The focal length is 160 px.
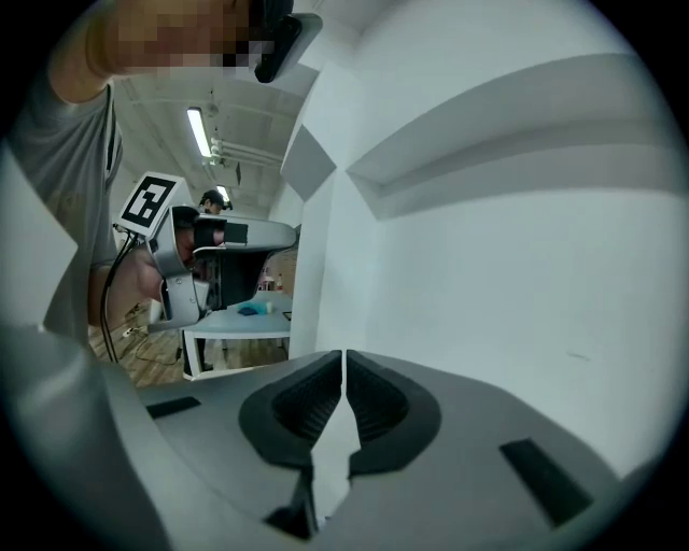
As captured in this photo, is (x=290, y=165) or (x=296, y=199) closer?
(x=290, y=165)

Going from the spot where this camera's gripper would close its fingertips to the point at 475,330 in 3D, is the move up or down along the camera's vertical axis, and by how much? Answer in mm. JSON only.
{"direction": "down", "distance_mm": 67}

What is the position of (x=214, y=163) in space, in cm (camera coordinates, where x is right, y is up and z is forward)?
(-227.1, 191.5, 207.0)

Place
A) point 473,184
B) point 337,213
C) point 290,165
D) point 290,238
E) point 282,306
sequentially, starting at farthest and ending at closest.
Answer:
point 282,306, point 290,165, point 337,213, point 473,184, point 290,238

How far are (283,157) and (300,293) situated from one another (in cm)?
255.3

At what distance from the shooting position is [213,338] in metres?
0.671

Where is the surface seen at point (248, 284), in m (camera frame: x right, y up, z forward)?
(-0.115, -0.015, 0.178)

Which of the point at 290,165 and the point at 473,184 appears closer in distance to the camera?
the point at 473,184

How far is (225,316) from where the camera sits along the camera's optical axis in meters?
0.852

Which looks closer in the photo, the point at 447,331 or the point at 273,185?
the point at 447,331

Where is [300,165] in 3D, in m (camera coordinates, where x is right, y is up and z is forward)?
(-0.177, 0.438, 0.584)

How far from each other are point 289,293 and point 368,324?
4.303ft

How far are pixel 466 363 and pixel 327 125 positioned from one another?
0.787m

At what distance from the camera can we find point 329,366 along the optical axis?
9.3 cm

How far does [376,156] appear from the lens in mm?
394

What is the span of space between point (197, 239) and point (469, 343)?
461 mm

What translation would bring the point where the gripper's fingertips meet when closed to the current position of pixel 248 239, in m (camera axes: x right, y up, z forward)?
(-0.083, 0.084, 0.032)

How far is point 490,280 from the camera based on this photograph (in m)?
0.251

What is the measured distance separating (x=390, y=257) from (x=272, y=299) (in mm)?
1253

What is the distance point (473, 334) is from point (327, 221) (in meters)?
0.482

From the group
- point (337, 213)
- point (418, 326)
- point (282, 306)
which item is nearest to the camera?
point (418, 326)

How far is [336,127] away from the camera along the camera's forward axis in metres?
0.460

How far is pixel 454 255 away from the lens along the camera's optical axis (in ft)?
1.051

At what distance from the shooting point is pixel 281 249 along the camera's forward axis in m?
0.167

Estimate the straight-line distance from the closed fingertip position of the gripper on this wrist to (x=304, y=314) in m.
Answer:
0.542

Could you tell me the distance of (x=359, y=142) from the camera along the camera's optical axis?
1.378 ft

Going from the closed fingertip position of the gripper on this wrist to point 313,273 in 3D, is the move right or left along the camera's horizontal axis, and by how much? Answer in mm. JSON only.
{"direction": "left", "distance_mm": 98}
